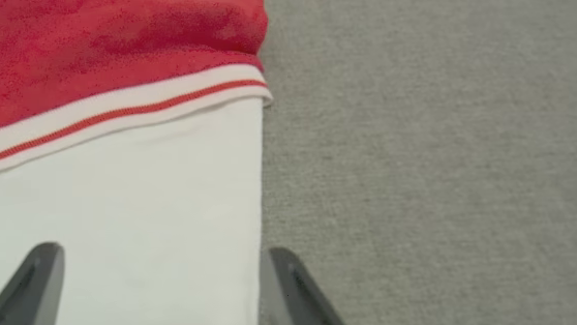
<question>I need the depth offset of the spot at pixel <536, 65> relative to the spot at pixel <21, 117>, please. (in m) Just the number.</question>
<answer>0.072</answer>
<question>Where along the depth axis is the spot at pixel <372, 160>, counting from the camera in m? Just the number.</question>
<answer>0.192</answer>
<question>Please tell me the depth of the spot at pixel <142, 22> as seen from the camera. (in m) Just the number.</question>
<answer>0.187</answer>
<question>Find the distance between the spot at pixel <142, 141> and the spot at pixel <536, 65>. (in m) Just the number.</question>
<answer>0.168</answer>
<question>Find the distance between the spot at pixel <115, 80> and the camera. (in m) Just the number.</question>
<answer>0.185</answer>
